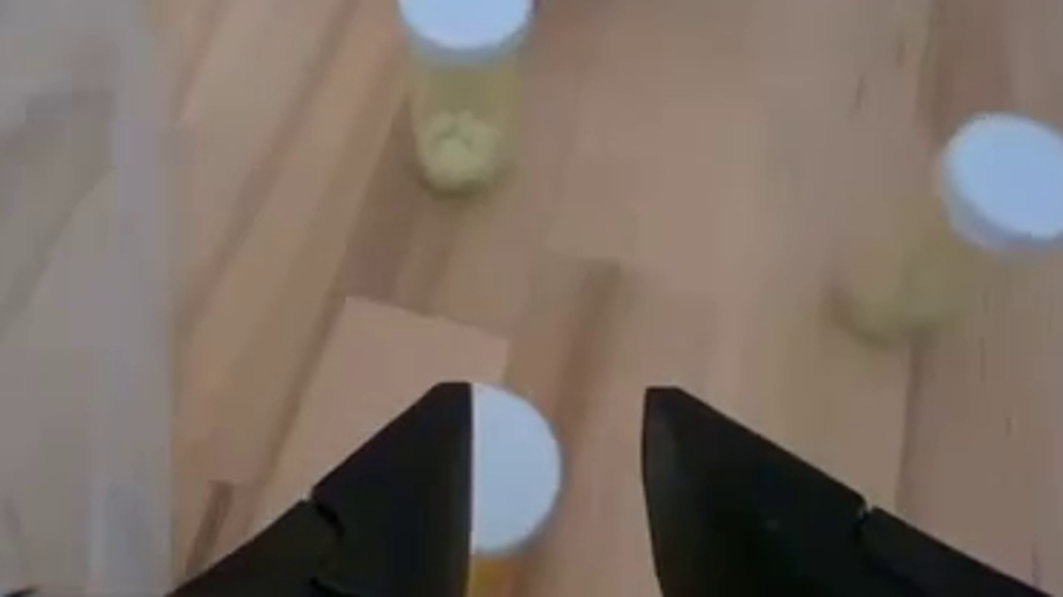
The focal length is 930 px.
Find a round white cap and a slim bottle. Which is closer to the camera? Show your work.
Round white cap: at (512, 435), depth: about 15.1 cm
Slim bottle: at (1007, 209), depth: about 17.2 cm
Compare the depths: 15.1 < 17.2
Answer: round white cap
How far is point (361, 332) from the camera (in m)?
0.221
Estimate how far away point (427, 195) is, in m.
0.238
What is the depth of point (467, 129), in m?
0.214
